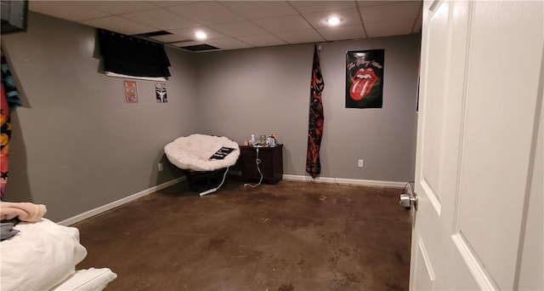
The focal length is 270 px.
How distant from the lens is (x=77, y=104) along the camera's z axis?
123 inches

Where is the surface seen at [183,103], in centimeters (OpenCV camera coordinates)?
(-154, -73, 471)

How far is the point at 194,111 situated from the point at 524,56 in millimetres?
4971

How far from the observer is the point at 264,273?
212 centimetres

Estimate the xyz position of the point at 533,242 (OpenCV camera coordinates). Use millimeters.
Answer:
(336, 124, 350)

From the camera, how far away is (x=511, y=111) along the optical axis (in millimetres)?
393

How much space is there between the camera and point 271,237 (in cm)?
267

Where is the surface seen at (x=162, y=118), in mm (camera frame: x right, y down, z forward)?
(-1724, -423, 4305)

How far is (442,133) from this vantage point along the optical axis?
2.43 feet

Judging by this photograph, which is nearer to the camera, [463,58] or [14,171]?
[463,58]

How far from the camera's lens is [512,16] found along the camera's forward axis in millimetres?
385

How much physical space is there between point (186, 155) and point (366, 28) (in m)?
3.05

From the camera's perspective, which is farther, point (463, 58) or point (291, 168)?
point (291, 168)

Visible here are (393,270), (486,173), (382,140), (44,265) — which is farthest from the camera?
(382,140)

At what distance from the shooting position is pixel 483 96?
0.48 meters

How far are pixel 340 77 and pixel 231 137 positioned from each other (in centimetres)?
215

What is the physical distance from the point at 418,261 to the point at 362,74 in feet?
11.2

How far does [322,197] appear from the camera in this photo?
376 cm

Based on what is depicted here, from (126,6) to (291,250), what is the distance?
2.69m

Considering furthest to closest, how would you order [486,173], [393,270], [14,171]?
[14,171] → [393,270] → [486,173]

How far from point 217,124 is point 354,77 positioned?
2.51 meters

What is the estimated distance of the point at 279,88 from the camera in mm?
4512

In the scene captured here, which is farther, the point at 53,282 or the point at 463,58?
the point at 53,282
